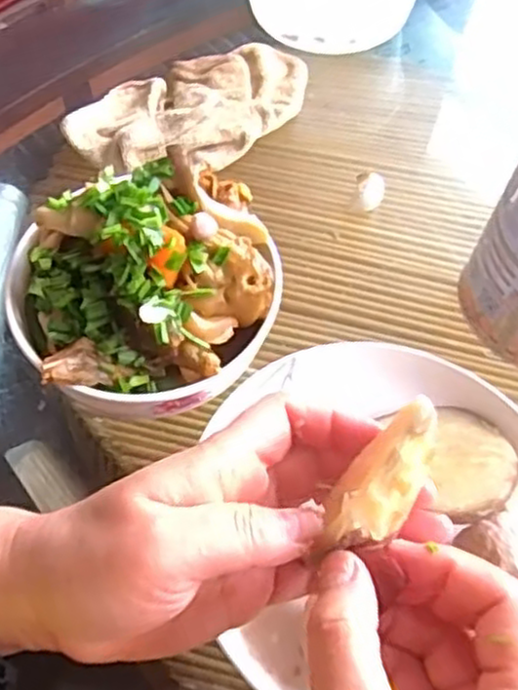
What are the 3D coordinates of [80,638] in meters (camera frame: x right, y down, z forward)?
(-0.064, 0.102, 0.258)

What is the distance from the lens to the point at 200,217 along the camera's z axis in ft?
1.088

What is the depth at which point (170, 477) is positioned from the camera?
0.255 metres

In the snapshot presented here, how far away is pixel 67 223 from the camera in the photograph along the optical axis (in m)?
0.343

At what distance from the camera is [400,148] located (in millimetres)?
622

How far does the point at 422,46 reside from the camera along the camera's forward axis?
750mm

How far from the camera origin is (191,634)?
10.95 inches

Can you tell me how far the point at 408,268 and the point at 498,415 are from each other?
197mm

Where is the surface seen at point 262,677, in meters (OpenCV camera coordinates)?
(0.000, 0.139, 0.320)

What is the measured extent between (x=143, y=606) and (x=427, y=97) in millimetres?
562

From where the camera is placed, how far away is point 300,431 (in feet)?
0.928

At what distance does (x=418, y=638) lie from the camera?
0.266 metres

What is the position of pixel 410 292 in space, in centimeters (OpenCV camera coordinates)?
(11.1, -4.2, 54.7)

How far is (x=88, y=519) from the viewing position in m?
0.253
